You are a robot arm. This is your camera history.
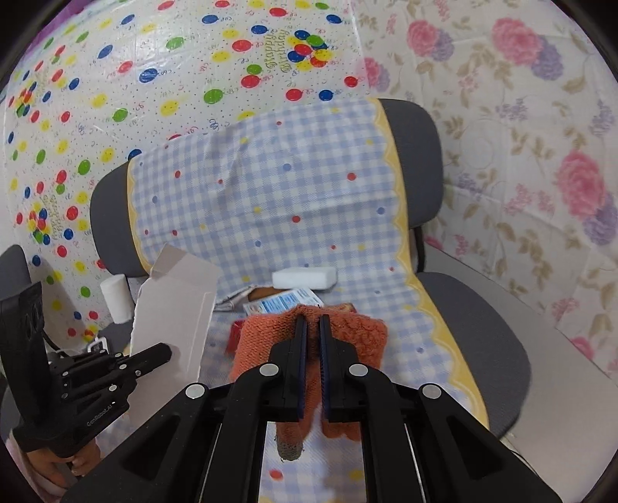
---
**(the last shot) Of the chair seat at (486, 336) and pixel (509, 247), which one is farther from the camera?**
Pixel (509, 247)

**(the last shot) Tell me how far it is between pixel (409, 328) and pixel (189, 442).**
Approximately 32.9 centimetres

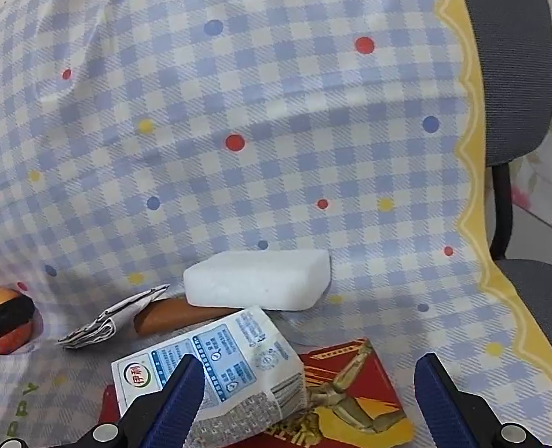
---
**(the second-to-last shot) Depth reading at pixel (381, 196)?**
Approximately 41.4 centimetres

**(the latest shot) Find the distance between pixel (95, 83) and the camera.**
Approximately 25.0 centimetres

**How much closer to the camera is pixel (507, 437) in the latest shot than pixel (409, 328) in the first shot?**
25.9 centimetres

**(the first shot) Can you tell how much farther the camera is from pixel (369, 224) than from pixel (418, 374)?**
Approximately 19.1 centimetres

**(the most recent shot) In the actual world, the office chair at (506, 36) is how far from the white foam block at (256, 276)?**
Approximately 29.2 centimetres

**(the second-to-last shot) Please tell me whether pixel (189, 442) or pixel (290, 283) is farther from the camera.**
Pixel (290, 283)

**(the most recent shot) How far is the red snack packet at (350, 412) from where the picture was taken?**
Approximately 18.2 centimetres

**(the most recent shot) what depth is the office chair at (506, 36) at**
Approximately 22.9 centimetres

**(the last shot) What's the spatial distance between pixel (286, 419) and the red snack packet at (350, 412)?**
Approximately 3.8 centimetres

